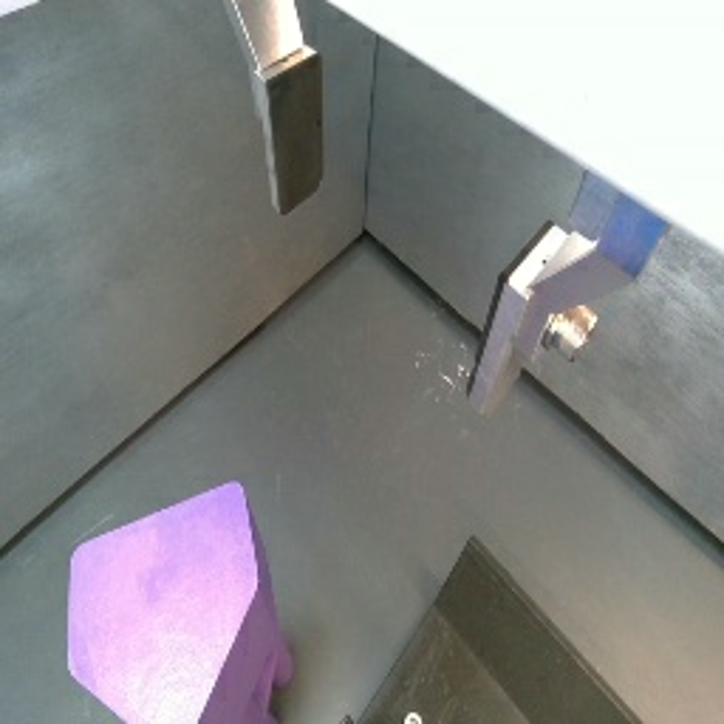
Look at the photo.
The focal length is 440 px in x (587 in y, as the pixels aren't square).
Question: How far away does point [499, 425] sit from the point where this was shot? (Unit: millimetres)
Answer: 325 millimetres

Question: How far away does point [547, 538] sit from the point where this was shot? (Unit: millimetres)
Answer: 287 millimetres

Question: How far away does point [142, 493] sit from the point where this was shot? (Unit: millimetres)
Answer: 304 millimetres

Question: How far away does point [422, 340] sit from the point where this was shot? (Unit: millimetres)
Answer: 362 millimetres

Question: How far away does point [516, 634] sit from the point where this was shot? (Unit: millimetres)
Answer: 236 millimetres

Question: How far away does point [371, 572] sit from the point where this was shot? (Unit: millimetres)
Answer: 278 millimetres

